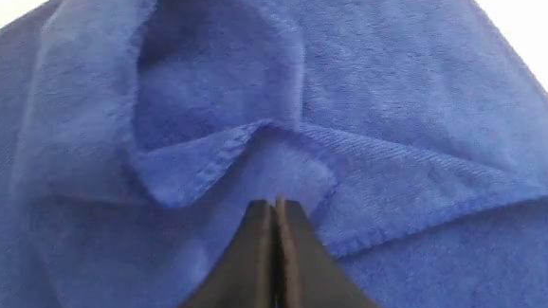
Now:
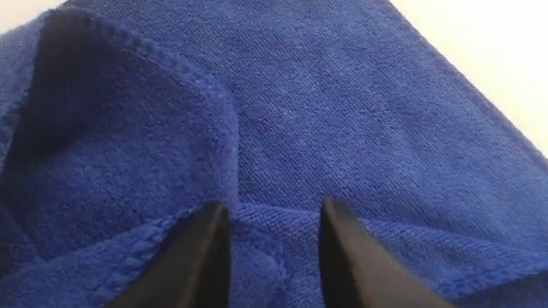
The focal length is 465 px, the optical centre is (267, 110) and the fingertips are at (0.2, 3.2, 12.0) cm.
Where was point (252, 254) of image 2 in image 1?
[310, 162]
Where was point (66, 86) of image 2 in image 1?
[167, 8]
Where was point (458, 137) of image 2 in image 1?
[487, 84]
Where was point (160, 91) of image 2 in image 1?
[241, 21]
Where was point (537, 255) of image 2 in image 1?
[538, 185]
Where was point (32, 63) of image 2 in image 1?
out of view
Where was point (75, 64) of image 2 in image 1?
out of view
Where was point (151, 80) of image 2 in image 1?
[233, 10]
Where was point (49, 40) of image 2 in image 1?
out of view
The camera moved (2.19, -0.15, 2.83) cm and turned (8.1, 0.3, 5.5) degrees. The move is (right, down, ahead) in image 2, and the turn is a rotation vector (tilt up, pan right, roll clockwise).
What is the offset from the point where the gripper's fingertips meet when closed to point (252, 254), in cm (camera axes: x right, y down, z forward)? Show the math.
In image 1: (310, 162)
Lens distortion: small
With the camera's turn undone = (310, 162) rotated by (-8.1, -0.3, -5.5) degrees = (317, 226)
Disparity in x = 317 − 252 = 65 px
Pixels from centre = 317 − 267 = 50 px
Depth = (focal length × move right − pixels from centre × move ahead) / disparity = (465 × 2.19 − 50 × 2.83) / 65 = (1018.35 − 141.5) / 65 = 876.85 / 65 = 13.5 cm
Right of the camera = (x − centre x) × depth / focal length = (252 − 267) × 13.5 / 465 = -0.4 cm
Down from the camera = (y − centre y) × depth / focal length = (254 − 110) × 13.5 / 465 = 4.2 cm
Offset = (right, down, depth) − fingertips = (-0.4, 4.2, 13.5) − (0.2, 3.2, 12.0) = (-0.6, 1.0, 1.5) cm
Would closing now pinch that exact spot? maybe
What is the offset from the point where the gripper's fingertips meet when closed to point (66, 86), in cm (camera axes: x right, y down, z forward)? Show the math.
In image 1: (167, 8)
Lens distortion: small
With the camera's turn undone = (167, 8) rotated by (-8.1, -0.3, -5.5) degrees = (160, 85)
Disparity in x = 160 − 66 = 94 px
Pixels from centre = 160 − 267 = -107 px
Depth = (focal length × move right − pixels from centre × move ahead) / disparity = (465 × 2.19 − (-107) × 2.83) / 94 = (1018.35 − (-302.81)) / 94 = 1321.16 / 94 = 14.1 cm
Right of the camera = (x − centre x) × depth / focal length = (66 − 267) × 14.1 / 465 = -6.1 cm
Down from the camera = (y − centre y) × depth / focal length = (86 − 110) × 14.1 / 465 = -0.7 cm
Offset = (right, down, depth) − fingertips = (-6.1, -0.7, 14.1) − (0.2, 3.2, 12.0) = (-6.3, -3.9, 2.1) cm
Would closing now pinch that exact spot? no
